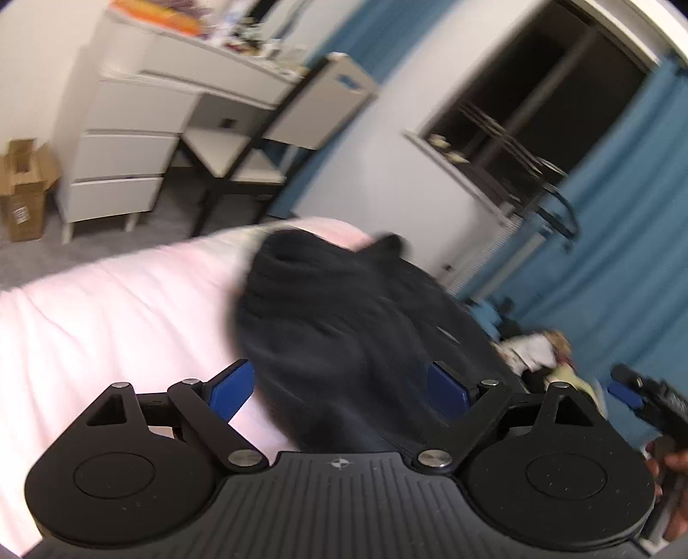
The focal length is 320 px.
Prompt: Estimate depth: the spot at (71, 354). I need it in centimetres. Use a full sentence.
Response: The camera sees the spot at (71, 354) at a depth of 15.1 cm.

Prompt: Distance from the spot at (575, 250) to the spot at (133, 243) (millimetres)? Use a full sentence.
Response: The direct distance between the spot at (133, 243) and the spot at (575, 250) works out to 1864 mm.

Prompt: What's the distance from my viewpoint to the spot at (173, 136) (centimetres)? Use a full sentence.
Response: The distance between the lens and the spot at (173, 136) is 85.6 cm.

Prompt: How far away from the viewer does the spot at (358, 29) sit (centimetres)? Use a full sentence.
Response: The depth of the spot at (358, 29) is 132.2 cm.

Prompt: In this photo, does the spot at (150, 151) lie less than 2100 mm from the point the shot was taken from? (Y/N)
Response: Y

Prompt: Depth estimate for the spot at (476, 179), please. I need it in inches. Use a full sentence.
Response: Measured from the camera, the spot at (476, 179) is 57.9 in away.

